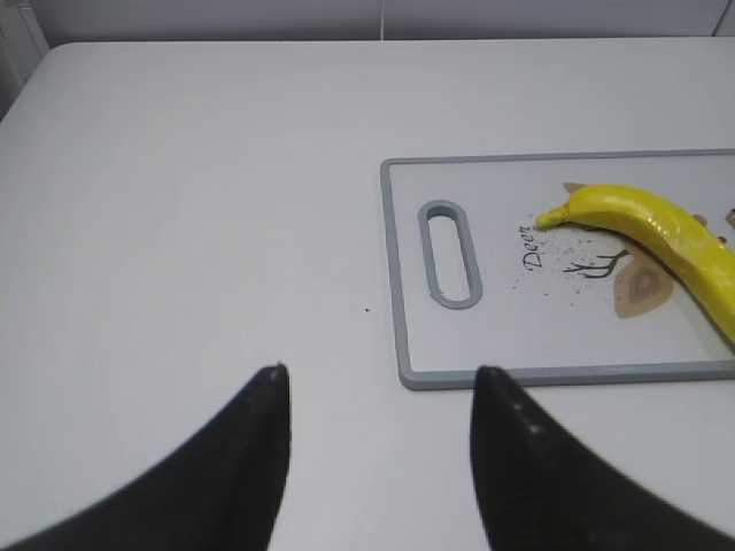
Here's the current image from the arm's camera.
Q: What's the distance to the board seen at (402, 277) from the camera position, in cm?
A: Roughly 43.3 centimeters.
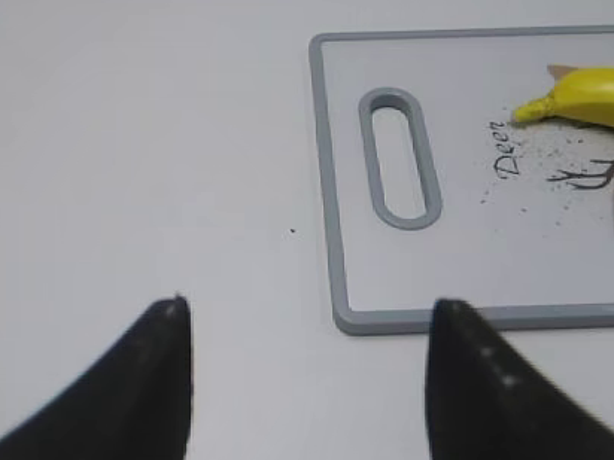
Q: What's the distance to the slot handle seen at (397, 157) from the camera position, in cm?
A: Roughly 44.6 centimeters.
